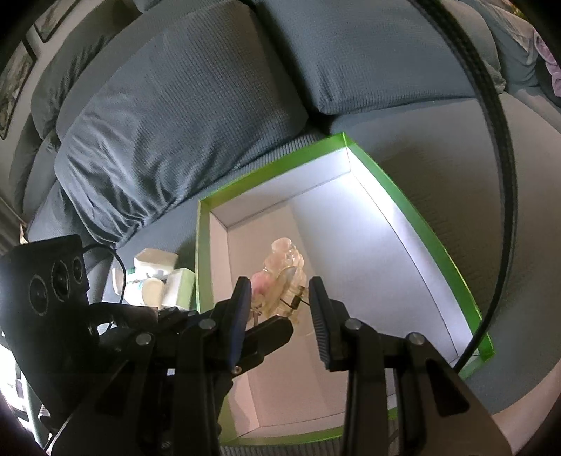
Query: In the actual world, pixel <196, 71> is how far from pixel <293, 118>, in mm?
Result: 196 millimeters
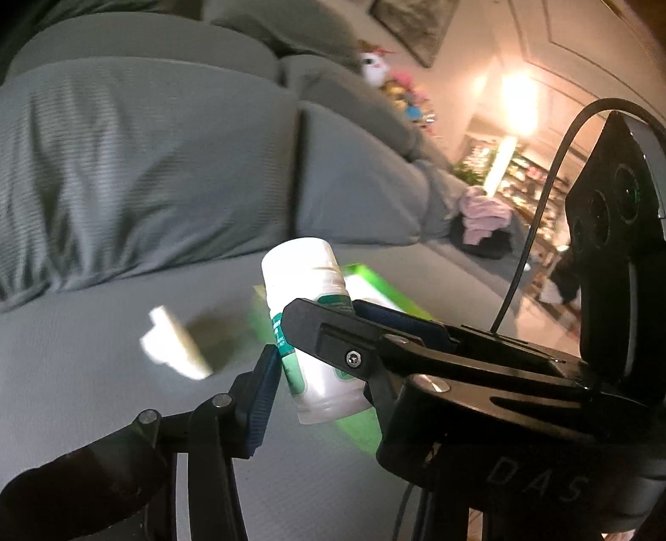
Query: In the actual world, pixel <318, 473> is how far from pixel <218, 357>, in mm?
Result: 166 millimeters
